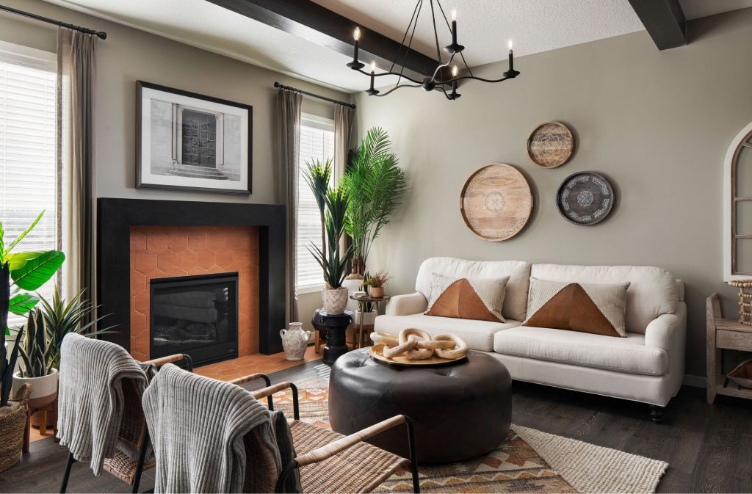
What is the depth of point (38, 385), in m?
2.758
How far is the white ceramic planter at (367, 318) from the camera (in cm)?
468.4
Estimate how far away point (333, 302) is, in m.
4.457
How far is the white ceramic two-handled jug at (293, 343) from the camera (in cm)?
454.3
